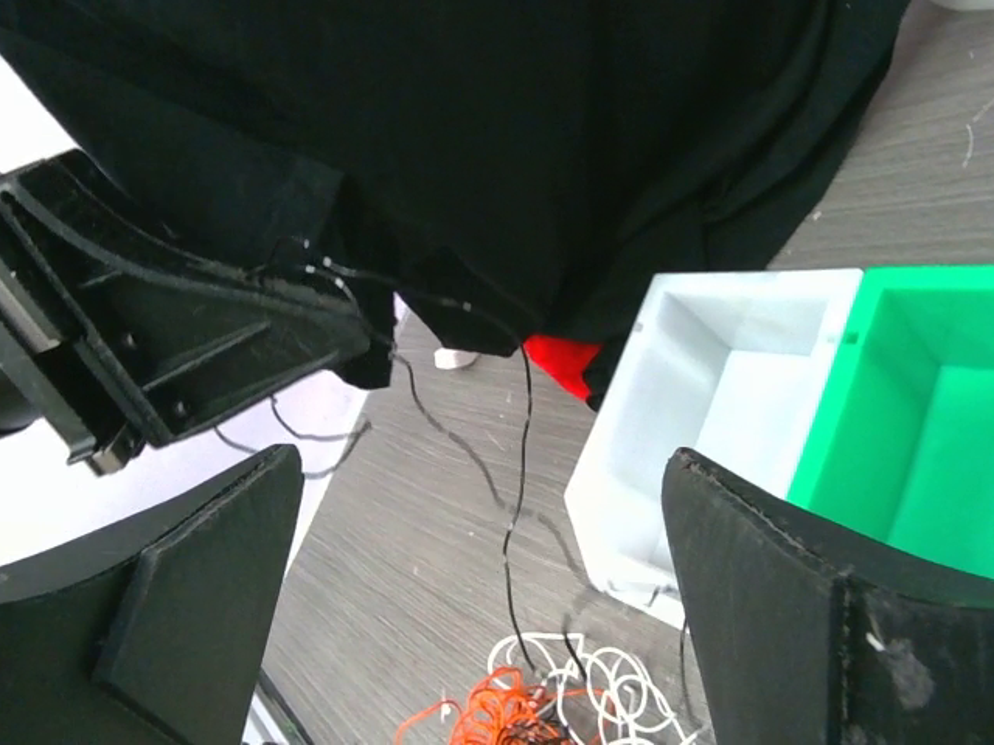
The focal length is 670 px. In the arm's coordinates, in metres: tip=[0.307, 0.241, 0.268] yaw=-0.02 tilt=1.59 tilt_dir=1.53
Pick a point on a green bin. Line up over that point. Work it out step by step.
Green bin: at (980, 457)
Where the gripper would land: (899, 697)
Gap right in the image ≈ 0.072 m
Gap up in the image ≈ 0.085 m
Image right, in the arm's axes = (cos(yaw), sin(yaw)) = (cos(-0.02), sin(-0.02)) = (1.000, -0.020)
Image up, in the arm's axes = (-sin(yaw), cos(yaw)) = (0.020, 1.000)
Move = gap right * image right + gap up * image up = 0.072 * (1.000, -0.020) + 0.085 * (0.020, 1.000) = (0.074, 0.084) m
New position = tip + move = (0.307, 0.241) + (0.074, 0.084) = (0.381, 0.325) m
Length of the move = sqrt(0.074^2 + 0.084^2) = 0.112 m
Already lined up (within 0.02 m)? 0.112 >= 0.02, so no
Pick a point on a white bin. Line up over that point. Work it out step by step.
White bin: at (719, 376)
Where the gripper would land: (899, 697)
Gap right in the image ≈ -0.029 m
Gap up in the image ≈ 0.194 m
Image right, in the arm's axes = (cos(yaw), sin(yaw)) = (cos(-0.02), sin(-0.02)) = (1.000, -0.020)
Image up, in the arm's axes = (-sin(yaw), cos(yaw)) = (0.020, 1.000)
Move = gap right * image right + gap up * image up = -0.029 * (1.000, -0.020) + 0.194 * (0.020, 1.000) = (-0.025, 0.195) m
New position = tip + move = (0.307, 0.241) + (-0.025, 0.195) = (0.282, 0.436) m
Length of the move = sqrt((-0.025)^2 + 0.195^2) = 0.197 m
Already lined up (within 0.02 m)? 0.197 >= 0.02, so no
